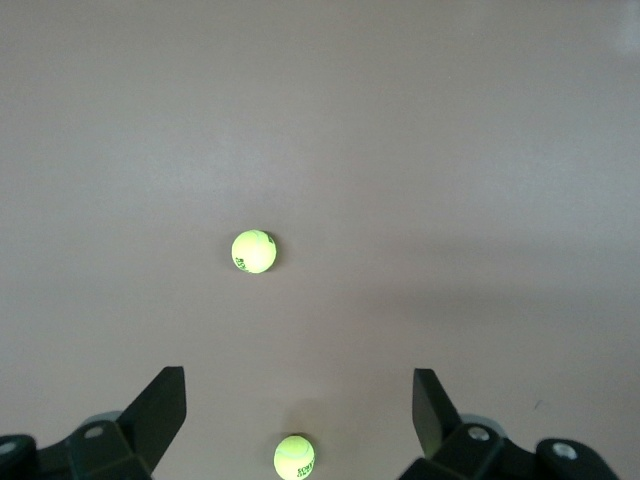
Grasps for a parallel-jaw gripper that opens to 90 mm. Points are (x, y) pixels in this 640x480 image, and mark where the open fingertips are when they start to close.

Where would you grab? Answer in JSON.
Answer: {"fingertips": [[239, 228], [271, 272]]}

